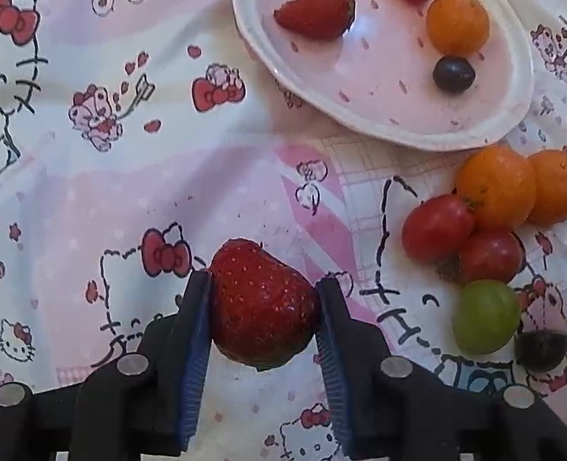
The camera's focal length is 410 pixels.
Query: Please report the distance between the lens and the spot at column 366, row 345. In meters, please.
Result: 0.091 meters
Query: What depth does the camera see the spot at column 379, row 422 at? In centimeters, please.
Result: 6.9 centimeters
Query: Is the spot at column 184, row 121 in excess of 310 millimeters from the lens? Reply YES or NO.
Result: NO
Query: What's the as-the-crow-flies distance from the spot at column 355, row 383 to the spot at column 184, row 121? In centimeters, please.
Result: 15.2 centimeters
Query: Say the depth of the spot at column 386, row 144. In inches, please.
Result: 8.1 inches
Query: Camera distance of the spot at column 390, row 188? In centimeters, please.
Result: 19.9 centimeters
